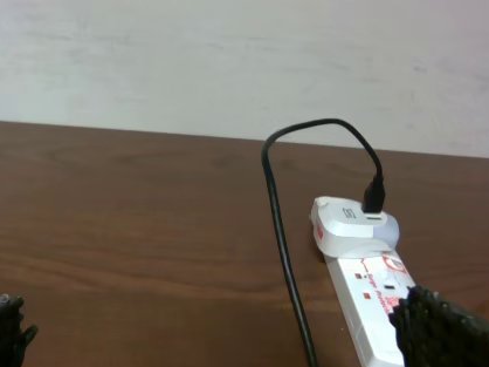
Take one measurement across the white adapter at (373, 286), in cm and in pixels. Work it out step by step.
True size ≈ 6.2 cm
Opposite edges: (339, 299), (409, 274)
Apparent size = √((409 - 339)² + (299 - 274)²) = 74 px
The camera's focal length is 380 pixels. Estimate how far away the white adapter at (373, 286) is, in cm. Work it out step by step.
Depth = focal length · true size / apparent size = 380 · 6.2 / 74 = 31.8 cm
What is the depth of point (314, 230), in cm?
36.6
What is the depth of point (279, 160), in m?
0.539
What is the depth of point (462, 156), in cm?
58.3
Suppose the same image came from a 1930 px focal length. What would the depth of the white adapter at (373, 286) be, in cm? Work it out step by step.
Depth = focal length · true size / apparent size = 1930 · 6.2 / 74 = 161.7 cm
